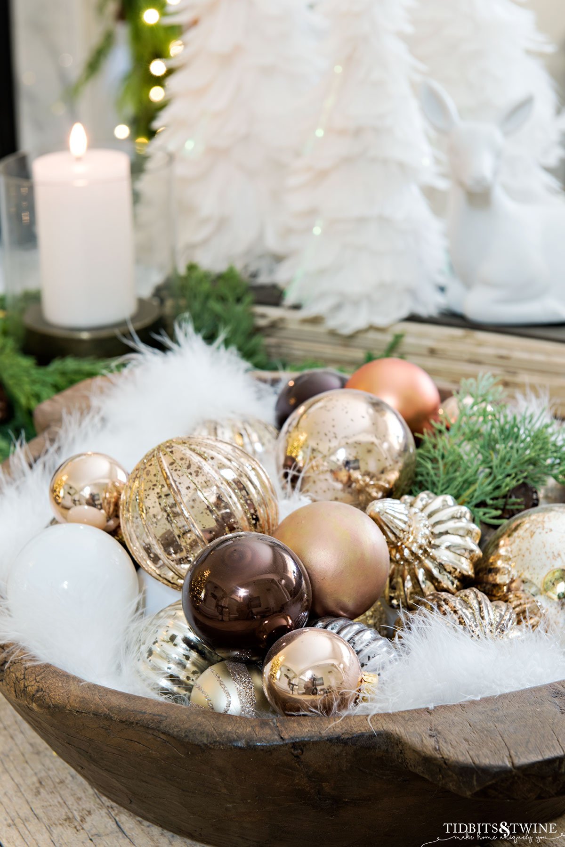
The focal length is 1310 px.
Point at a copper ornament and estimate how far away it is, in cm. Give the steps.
Position in the image: (191, 503)
Edge pixels: (125, 539), (261, 466)
Apparent span = sqrt((261 - 125)^2 + (539 - 466)^2) = 154 px
Physical span ≈ 9.1 cm
Distance from the camera = focal length * physical span / apparent span = 1310 * 9.1 / 154 = 77.4 cm
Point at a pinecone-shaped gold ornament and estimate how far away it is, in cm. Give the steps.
Position in the image: (426, 545)
Edge pixels: (423, 491), (429, 594)
Apparent span = sqrt((429 - 423)^2 + (594 - 491)^2) = 103 px
Physical span ≈ 6.3 cm
Distance from the camera = focal length * physical span / apparent span = 1310 * 6.3 / 103 = 80.1 cm
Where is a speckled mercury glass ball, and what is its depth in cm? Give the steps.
Position in the image: (346, 449)
Edge pixels: (278, 440), (414, 457)
Apparent span = sqrt((414 - 278)^2 + (457 - 440)^2) = 137 px
Physical span ≈ 9.0 cm
Distance from the camera = focal length * physical span / apparent span = 1310 * 9.0 / 137 = 86.1 cm
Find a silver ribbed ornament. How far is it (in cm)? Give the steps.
Position in the image: (172, 655)
Edge pixels: (165, 608), (180, 702)
Apparent span = sqrt((180 - 165)^2 + (702 - 608)^2) = 95 px
Physical span ≈ 5.3 cm
Distance from the camera = focal length * physical span / apparent span = 1310 * 5.3 / 95 = 73.1 cm
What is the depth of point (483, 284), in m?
1.250
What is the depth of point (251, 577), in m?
0.695
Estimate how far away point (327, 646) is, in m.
0.679
